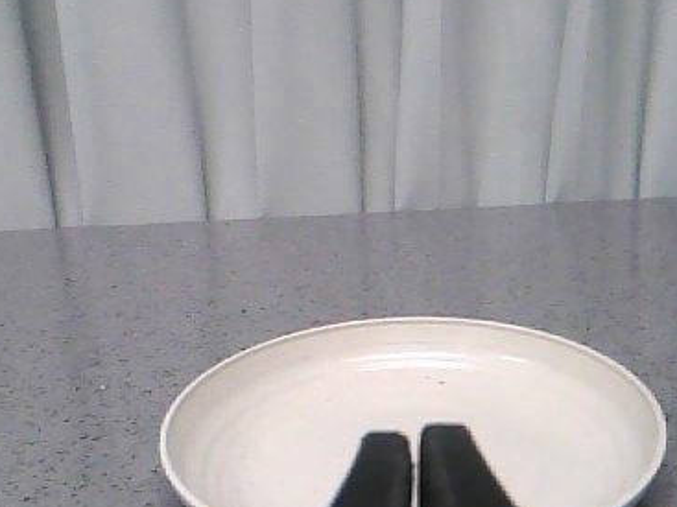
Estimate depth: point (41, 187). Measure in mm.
765 mm
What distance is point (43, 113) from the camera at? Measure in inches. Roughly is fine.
30 in
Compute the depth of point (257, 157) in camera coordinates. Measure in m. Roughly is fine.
0.77 m
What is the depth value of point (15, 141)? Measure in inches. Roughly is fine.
30 in
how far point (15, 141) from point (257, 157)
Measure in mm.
188 mm
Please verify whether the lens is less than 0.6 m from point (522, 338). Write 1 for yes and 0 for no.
1
